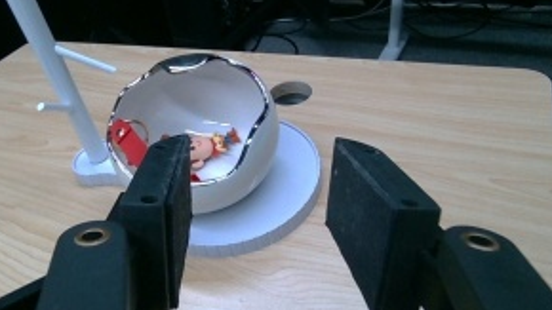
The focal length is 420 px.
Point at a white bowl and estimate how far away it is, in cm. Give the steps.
Location: (198, 96)
Opposite edges: (120, 92), (271, 165)
Size in pixels = √((271 - 120)² + (165 - 92)²) = 168 px
True size ≈ 13.9 cm
Distance = focal length · true size / size in pixels = 420 · 13.9 / 168 = 34.8 cm
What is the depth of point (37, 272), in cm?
35.1
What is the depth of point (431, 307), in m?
0.073
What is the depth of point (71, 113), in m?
0.386
